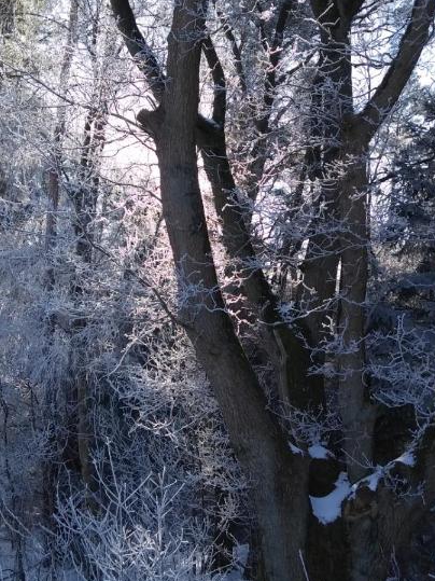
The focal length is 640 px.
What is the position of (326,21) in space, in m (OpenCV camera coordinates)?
(1.21, -2.97, 7.01)

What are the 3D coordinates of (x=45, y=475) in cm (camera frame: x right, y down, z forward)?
(-287, 308, 1083)

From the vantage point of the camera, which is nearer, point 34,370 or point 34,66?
point 34,66

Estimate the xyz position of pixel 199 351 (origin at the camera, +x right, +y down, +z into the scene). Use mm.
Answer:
(-169, 569, 6071)

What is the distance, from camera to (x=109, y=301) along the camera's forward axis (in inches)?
291

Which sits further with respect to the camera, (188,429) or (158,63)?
(188,429)

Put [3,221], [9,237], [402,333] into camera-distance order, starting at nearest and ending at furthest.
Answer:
[402,333], [3,221], [9,237]

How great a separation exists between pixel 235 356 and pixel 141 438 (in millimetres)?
5210

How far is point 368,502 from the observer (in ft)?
19.4

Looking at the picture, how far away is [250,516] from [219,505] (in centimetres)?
75

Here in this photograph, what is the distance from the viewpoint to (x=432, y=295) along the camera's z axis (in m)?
8.87

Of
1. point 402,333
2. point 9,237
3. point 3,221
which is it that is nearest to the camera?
point 402,333

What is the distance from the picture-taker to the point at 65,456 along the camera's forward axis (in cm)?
1163

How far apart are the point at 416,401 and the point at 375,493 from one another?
0.89m

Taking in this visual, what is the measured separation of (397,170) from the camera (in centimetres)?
760

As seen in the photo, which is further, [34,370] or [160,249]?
[34,370]

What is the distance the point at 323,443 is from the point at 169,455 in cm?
347

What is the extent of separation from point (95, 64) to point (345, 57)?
2.86 metres

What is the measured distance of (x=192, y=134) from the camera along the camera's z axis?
6008mm

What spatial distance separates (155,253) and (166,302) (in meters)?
0.91

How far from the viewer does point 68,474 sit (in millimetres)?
10776

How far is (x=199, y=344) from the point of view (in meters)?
6.01

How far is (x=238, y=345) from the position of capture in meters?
6.11
